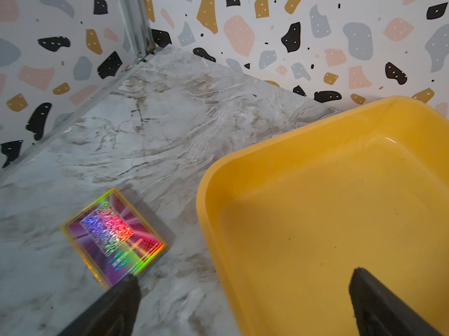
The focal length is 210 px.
Tell me the along-axis distance from the gripper's tips to the shallow yellow plastic tray near [375, 190].
Answer: Roughly 189 millimeters.
Determine the left-right offset of the shallow yellow plastic tray near [375, 190] from the fingertips.
Answer: For the shallow yellow plastic tray near [375, 190]: 189 millimeters to the right.
